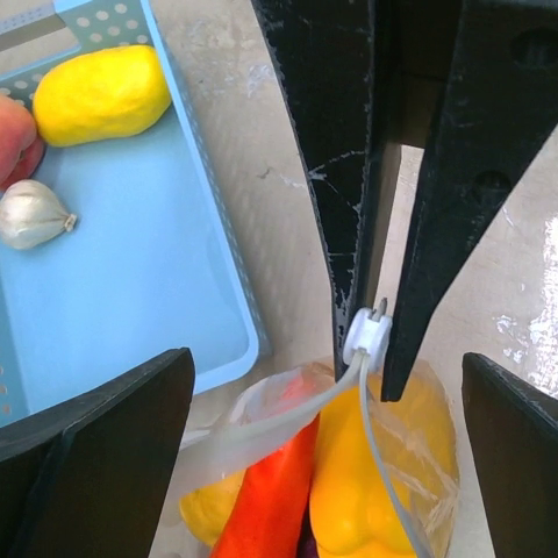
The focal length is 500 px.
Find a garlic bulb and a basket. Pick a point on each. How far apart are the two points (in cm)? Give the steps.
Garlic bulb: at (30, 215), depth ≈ 36.8 cm
Basket: at (30, 322), depth ≈ 39.0 cm
Difference in the image plane ≈ 8.2 cm
Depth difference = 39.0 − 36.8 = 2.2 cm
Straight-line distance = √(difference in the image plane² + depth difference²) = √(8.2² + 2.2²) = 8.5 cm
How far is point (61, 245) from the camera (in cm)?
40.1
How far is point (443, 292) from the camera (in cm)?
12.1
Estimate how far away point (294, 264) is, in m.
0.388
